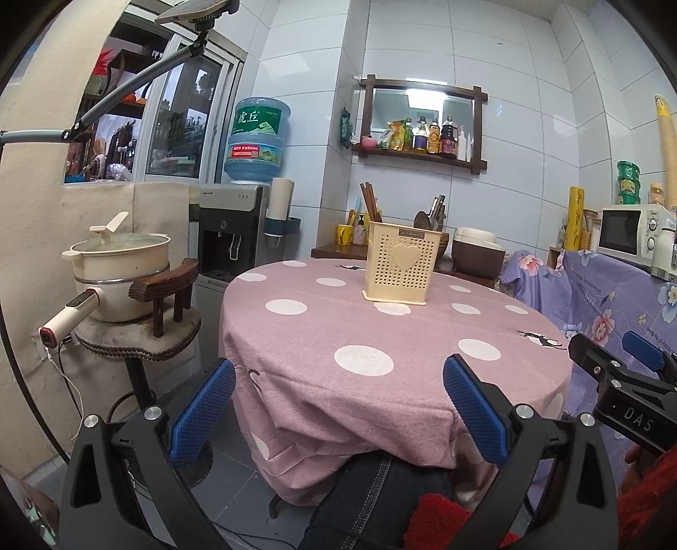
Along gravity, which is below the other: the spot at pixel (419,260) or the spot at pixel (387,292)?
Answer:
spot at pixel (387,292)
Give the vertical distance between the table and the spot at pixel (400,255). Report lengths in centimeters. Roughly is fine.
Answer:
10
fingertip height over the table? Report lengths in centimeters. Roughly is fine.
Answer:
9
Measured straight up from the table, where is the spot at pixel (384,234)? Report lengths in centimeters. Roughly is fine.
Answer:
13
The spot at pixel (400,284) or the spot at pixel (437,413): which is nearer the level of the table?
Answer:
spot at pixel (437,413)
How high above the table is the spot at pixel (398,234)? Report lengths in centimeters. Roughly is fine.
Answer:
14
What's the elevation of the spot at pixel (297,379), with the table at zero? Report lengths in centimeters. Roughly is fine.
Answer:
0
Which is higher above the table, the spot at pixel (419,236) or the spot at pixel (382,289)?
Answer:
spot at pixel (419,236)
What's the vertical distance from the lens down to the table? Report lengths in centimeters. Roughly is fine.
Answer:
16
